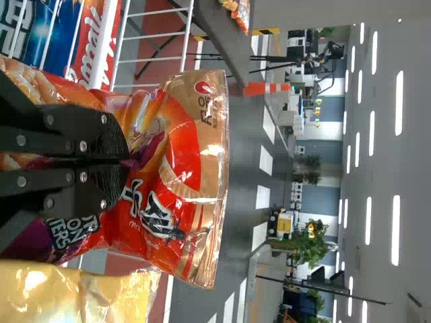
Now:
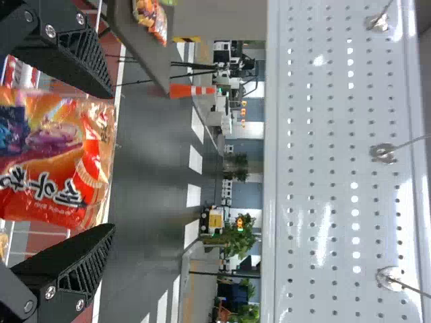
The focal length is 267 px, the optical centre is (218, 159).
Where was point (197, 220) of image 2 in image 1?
[265, 222]
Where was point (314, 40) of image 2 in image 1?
out of view
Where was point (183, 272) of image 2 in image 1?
[250, 275]
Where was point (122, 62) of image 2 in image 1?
[198, 59]
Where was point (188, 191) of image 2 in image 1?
[257, 192]
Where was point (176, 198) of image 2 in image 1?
[246, 198]
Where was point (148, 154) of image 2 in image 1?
hidden
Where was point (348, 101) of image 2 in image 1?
out of view
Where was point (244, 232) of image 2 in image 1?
[315, 239]
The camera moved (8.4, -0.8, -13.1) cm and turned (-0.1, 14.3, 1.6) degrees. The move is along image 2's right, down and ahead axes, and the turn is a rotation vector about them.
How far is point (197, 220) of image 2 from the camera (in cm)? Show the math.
Same point in image 1: (265, 222)
Lens distortion: small
Corrected for the turn = (265, 222) rotated by (0.1, -14.3, -1.6) degrees = (200, 220)
Parallax in x = 200 - 197 = 3 px, too small to triangulate
Depth by eye ≈ 660.3 cm
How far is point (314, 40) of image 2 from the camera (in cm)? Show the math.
Same point in image 1: out of view, so can't triangulate
Depth by eye ≈ 35.2 cm
